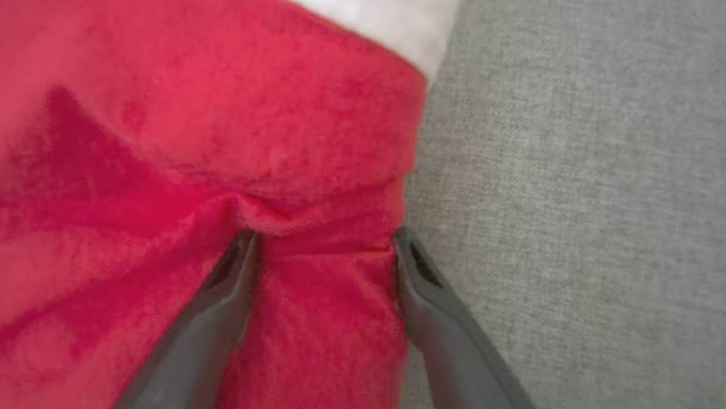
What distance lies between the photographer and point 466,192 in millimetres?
100

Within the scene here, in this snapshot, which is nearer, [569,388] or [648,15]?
[569,388]

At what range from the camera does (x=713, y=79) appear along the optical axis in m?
0.103

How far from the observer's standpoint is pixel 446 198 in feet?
0.328

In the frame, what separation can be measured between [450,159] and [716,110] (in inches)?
2.84

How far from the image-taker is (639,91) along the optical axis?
0.340 ft

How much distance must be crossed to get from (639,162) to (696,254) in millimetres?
27

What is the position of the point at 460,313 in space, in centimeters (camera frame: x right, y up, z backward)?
(2.1, -2.4, -7.9)

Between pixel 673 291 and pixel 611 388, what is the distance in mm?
29

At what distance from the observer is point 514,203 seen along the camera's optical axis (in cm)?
9.9

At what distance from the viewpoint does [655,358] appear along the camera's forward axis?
0.089m

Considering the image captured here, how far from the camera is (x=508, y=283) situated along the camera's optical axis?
0.310 ft

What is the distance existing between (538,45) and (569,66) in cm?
1.0

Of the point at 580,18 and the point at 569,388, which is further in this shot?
the point at 580,18

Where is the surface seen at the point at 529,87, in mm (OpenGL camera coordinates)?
(46, 32, -106)

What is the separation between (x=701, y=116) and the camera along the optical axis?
0.101 metres

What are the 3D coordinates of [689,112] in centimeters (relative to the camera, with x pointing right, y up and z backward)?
(8.7, 2.5, -10.1)

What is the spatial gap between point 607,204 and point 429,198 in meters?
0.045

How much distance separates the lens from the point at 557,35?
0.109 meters
